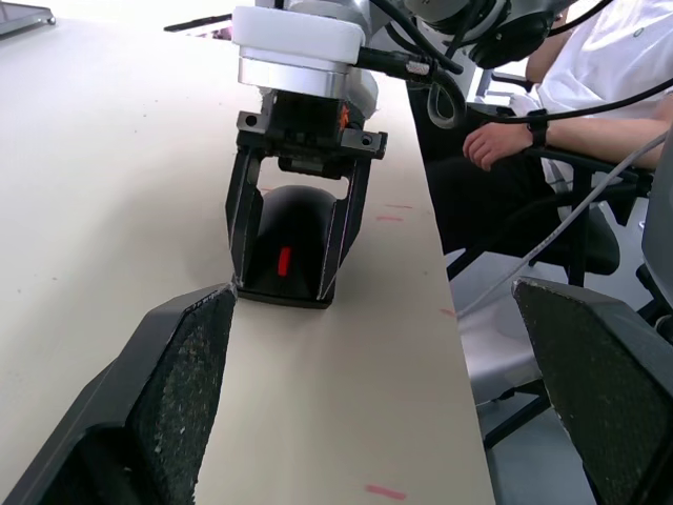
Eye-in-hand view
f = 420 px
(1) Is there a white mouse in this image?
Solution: No
